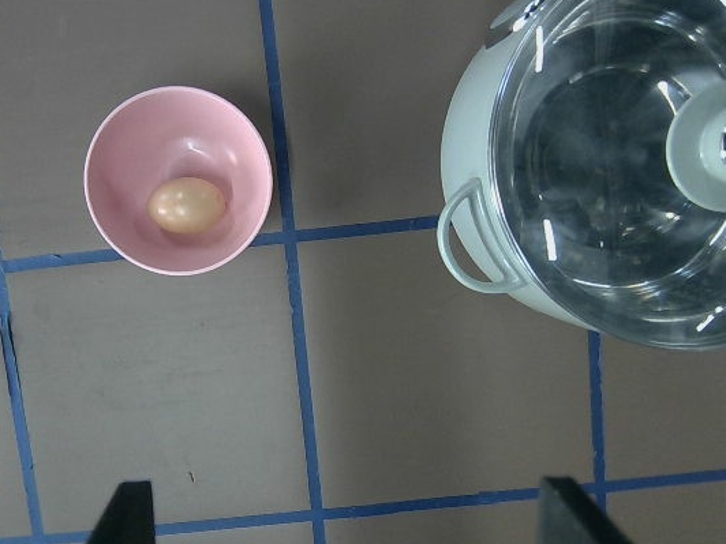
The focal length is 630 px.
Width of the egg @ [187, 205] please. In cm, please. I'd put it at 5.9 centimetres.
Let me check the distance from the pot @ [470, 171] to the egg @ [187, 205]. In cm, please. Estimated: 20.5 centimetres.
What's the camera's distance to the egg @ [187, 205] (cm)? Depth: 47.2 centimetres.
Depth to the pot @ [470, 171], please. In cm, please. Close to 40.1 centimetres.
